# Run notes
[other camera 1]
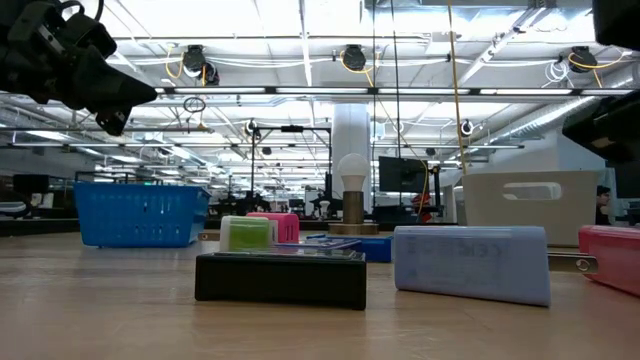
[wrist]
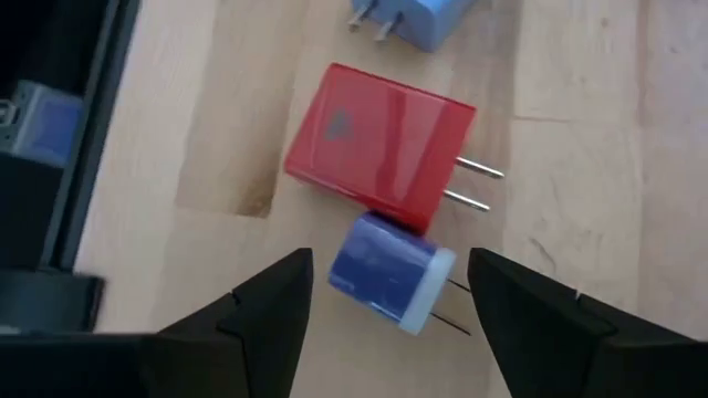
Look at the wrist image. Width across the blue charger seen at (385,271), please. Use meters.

0.033 metres

